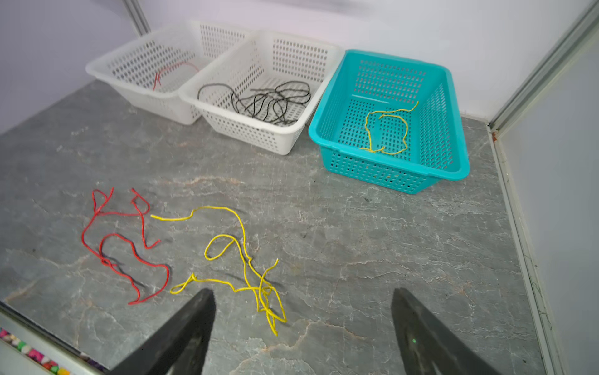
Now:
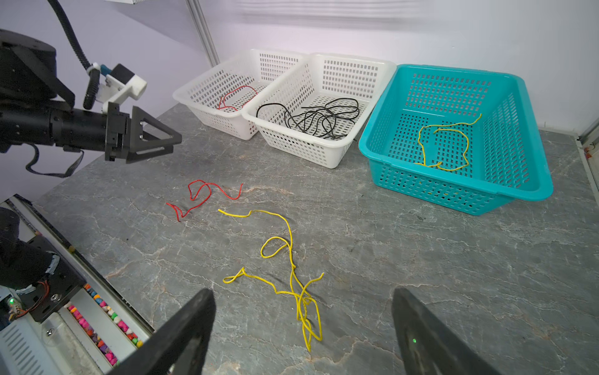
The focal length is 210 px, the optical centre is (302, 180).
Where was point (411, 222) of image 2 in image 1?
[359, 205]
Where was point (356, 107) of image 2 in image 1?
[307, 91]
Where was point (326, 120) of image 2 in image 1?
[277, 104]
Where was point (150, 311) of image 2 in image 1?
[73, 331]
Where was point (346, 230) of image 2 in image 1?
[299, 217]
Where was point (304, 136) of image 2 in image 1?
[254, 122]
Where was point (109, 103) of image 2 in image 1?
moved
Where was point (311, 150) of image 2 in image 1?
[261, 136]
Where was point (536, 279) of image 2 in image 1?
[456, 245]
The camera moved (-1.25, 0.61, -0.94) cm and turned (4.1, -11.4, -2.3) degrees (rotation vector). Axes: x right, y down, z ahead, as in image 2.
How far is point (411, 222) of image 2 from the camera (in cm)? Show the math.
Same point in image 1: (359, 205)
Lens distortion: small
With the camera's turn undone = (359, 205) rotated by (-4.1, 11.4, 2.3) degrees = (407, 226)
Shift in x = 407 − 411 = -4 px, too small to triangulate
Estimated depth ≈ 38.2 cm
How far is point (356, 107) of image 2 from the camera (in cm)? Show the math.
Same point in image 1: (307, 91)
Lens distortion: small, but non-square pixels can throw off triangulation
Estimated depth ≈ 60.3 cm
